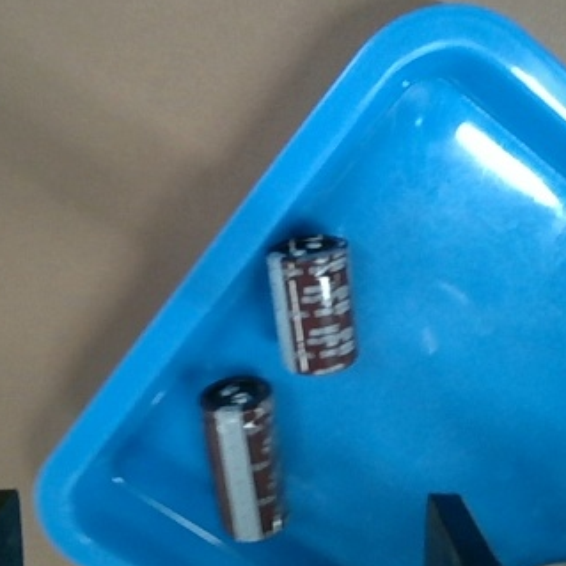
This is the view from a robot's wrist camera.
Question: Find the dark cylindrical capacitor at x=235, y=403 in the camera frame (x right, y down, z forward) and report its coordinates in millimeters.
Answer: (-12, 51, 262)

